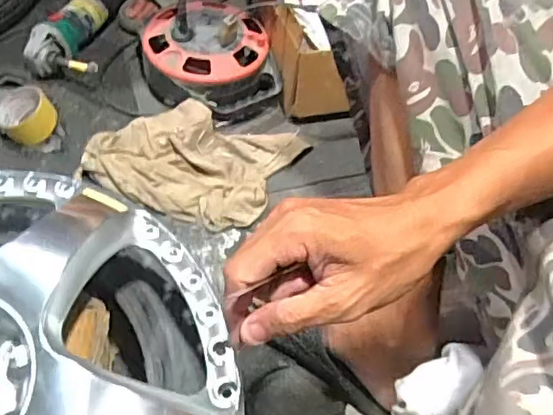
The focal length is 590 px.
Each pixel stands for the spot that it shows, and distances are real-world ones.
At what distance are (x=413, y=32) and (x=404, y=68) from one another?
0.031 meters

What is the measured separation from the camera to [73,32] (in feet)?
3.247

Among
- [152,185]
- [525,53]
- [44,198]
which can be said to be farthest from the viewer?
[152,185]

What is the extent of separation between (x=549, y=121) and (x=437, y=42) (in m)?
0.156

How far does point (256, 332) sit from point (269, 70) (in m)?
0.652

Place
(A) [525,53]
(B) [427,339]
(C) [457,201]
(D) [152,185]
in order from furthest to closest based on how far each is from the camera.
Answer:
(D) [152,185] > (B) [427,339] > (A) [525,53] > (C) [457,201]

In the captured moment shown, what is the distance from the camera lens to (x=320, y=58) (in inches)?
33.64

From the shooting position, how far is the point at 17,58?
3.455 ft

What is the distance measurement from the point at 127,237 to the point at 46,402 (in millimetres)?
164

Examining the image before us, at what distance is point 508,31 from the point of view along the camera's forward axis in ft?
1.571

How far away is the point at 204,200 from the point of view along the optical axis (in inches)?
31.98

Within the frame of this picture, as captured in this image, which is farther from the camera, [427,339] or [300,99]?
[300,99]

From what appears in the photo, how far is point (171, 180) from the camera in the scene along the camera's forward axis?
83.6 centimetres

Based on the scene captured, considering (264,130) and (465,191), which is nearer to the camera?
(465,191)

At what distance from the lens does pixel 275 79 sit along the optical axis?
933mm

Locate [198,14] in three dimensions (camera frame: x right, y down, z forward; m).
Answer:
(-0.133, -0.331, 0.977)

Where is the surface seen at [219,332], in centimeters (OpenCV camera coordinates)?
(-4.7, 10.1, 48.2)

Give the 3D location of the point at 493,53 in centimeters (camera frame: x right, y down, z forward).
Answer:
(16.8, -12.3, 48.2)

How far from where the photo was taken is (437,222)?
1.198 ft

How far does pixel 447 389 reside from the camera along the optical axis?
0.600 m

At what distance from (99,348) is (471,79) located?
384 millimetres

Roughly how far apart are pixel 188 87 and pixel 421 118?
0.465 metres

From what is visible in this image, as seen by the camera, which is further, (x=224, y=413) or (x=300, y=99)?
(x=300, y=99)
